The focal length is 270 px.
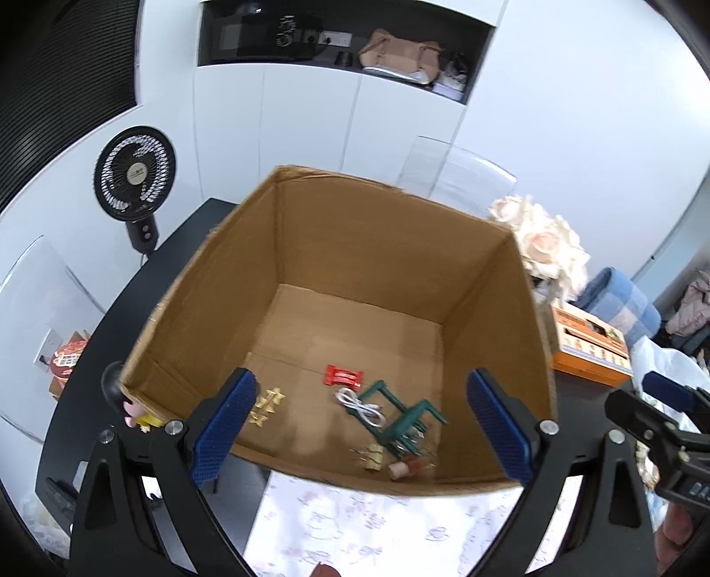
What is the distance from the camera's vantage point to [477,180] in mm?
1015

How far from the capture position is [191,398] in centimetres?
20.8

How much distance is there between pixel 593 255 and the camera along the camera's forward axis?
1.10 m

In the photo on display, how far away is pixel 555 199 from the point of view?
0.98 m

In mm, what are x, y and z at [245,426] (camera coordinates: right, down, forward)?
(-143, 163, 285)

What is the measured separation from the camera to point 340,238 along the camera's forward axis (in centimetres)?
34.3

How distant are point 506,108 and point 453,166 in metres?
0.35

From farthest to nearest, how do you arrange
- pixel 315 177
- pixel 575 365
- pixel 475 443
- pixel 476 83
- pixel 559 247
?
pixel 476 83
pixel 575 365
pixel 559 247
pixel 315 177
pixel 475 443

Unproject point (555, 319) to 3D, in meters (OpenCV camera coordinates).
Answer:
(0.387, 0.053, 0.446)

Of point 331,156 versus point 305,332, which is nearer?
point 305,332

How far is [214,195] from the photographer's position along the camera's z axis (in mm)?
1378

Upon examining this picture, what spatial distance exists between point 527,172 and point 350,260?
3.410ft

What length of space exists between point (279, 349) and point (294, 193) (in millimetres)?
206

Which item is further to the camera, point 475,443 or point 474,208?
point 474,208

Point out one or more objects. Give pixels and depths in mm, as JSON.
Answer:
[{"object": "red wrapper", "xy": [343, 376], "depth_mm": 342}, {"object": "open brown cardboard box", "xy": [391, 231], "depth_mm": 322}]

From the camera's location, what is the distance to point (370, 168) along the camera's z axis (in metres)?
1.12

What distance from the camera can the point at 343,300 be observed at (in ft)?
1.42

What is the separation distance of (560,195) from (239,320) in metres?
1.33
